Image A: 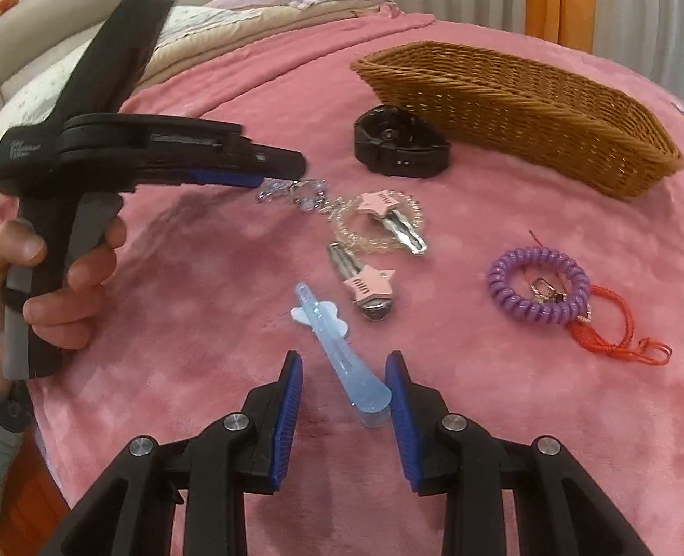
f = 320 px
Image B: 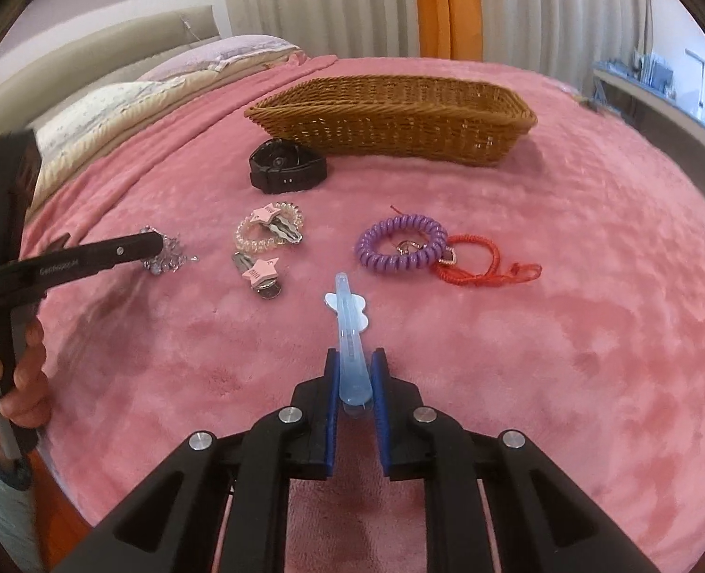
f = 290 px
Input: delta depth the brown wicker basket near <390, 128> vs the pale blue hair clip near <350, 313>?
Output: 0.088 metres.
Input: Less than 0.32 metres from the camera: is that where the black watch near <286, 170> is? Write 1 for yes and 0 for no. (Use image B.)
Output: 1
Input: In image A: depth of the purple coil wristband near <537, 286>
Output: 0.143 metres.
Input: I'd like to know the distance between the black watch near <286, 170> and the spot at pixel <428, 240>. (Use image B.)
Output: 0.132 metres.
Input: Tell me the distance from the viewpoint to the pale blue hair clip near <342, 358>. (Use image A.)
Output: 0.120 metres.
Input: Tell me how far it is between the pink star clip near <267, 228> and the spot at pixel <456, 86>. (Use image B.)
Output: 0.312 metres.
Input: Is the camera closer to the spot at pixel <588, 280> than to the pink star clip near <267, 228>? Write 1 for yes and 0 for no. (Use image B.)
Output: 1
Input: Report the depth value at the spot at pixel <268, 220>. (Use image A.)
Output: 0.198 metres.
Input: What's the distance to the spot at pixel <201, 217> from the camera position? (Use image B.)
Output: 0.234 metres.
